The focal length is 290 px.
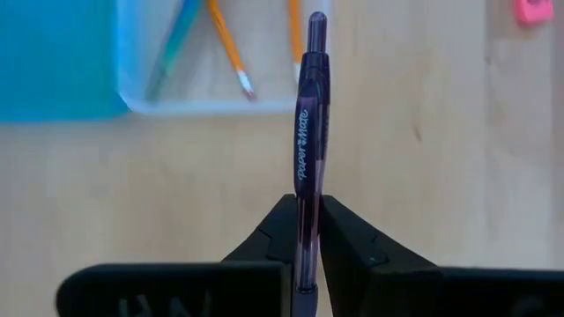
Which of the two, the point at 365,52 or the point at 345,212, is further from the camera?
the point at 365,52

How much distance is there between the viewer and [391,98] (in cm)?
20.7

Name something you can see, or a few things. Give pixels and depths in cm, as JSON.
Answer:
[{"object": "pen", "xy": [310, 132], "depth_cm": 8.8}]

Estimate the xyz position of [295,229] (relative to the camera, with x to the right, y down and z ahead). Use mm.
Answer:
(3, 18, 75)

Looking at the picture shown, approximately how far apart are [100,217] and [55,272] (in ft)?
0.180

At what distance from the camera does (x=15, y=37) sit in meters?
0.212

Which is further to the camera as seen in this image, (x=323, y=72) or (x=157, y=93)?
(x=157, y=93)

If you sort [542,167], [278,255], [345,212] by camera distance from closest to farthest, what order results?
[278,255] < [345,212] < [542,167]

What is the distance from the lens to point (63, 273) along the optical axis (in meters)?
0.214

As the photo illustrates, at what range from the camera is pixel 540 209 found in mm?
204

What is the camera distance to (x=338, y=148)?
20.8cm

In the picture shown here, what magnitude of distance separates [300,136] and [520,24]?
22.2 cm

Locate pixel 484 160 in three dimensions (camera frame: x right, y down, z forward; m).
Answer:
(0.145, -0.001, 0.205)

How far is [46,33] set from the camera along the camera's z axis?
0.212 meters

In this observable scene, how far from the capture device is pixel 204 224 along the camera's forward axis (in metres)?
0.210

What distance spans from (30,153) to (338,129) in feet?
0.767

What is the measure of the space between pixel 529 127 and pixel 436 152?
0.069 metres

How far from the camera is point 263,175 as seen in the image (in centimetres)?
20.9
